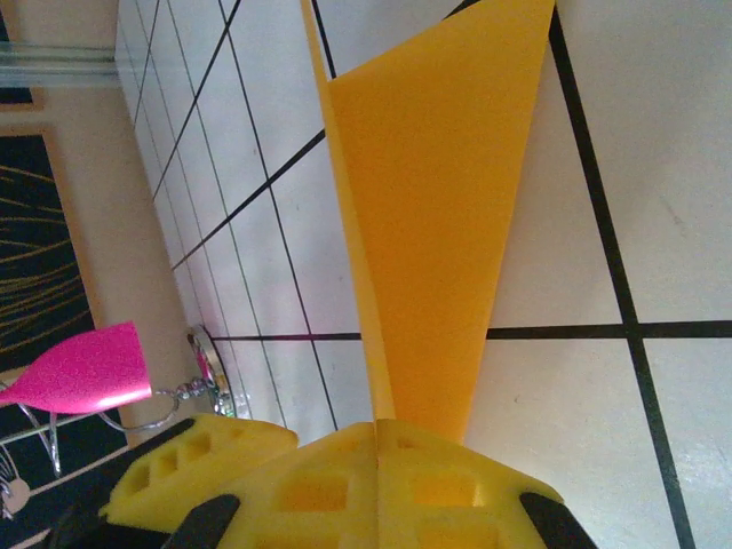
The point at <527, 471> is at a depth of 157 millimeters.
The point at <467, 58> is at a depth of 128 millimeters.
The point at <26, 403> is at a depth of 414 millimeters.
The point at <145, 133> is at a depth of 559 millimeters.
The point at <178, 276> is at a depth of 598 millimeters.
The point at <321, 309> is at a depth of 261 millimeters.
